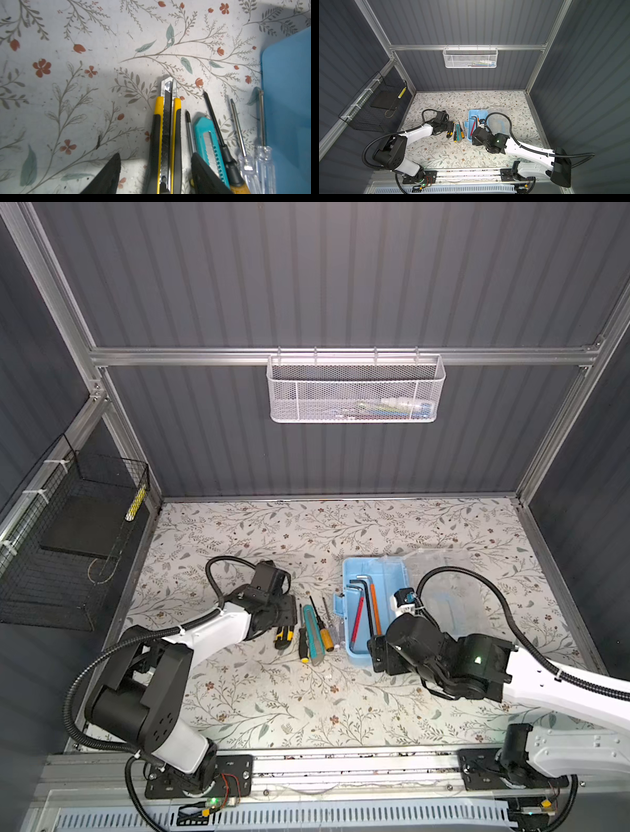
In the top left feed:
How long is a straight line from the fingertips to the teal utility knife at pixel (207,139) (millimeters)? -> 73 millimeters.
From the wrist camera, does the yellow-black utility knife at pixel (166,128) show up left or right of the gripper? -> Right.
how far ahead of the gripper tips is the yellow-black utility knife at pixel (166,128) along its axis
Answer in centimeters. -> 3.3 centimeters.
